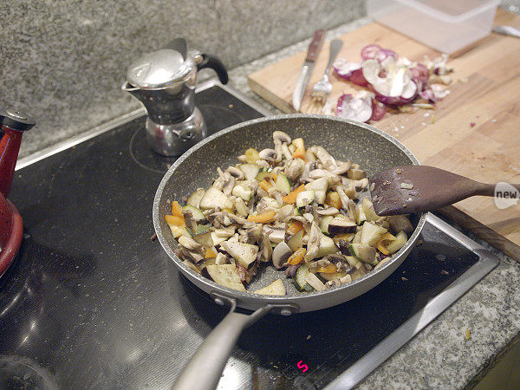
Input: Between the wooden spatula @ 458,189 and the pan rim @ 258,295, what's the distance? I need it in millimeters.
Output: 251 millimeters.
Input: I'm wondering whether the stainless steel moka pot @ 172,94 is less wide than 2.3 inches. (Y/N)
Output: N.
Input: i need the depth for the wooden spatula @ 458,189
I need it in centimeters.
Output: 67.0 centimeters.
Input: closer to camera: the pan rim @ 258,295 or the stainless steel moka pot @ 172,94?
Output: The pan rim.
